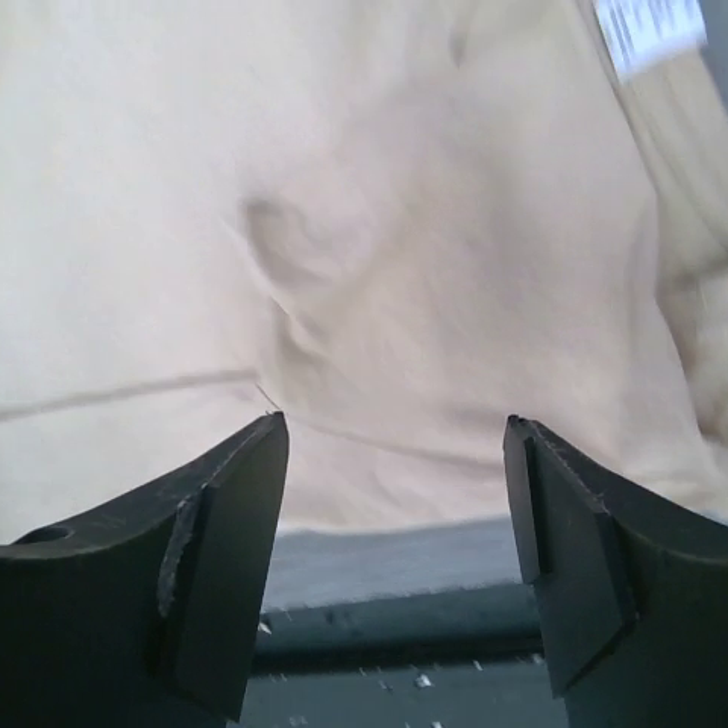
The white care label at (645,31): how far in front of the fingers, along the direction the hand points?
about 0.139m
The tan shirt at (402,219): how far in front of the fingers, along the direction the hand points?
about 0.127m
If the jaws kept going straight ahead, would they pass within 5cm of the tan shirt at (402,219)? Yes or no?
yes
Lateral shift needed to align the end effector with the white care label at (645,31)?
0.085m right
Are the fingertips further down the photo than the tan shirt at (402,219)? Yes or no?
yes
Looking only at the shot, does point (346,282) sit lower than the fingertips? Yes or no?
no
